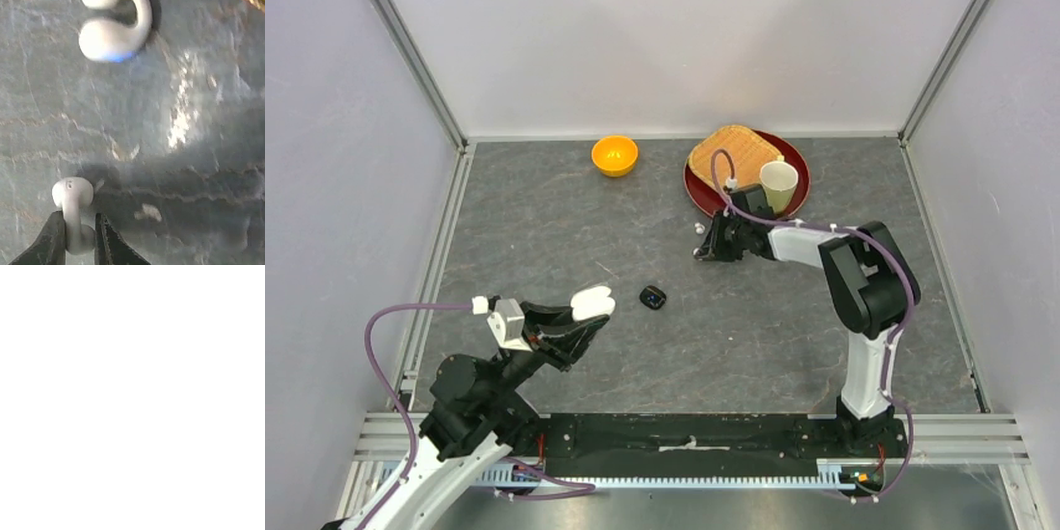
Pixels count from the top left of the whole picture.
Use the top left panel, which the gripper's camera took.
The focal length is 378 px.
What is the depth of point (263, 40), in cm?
10.2
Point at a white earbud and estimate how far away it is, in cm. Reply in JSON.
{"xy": [71, 195], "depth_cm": 14.5}
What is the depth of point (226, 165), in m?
0.117
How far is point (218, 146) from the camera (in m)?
0.117
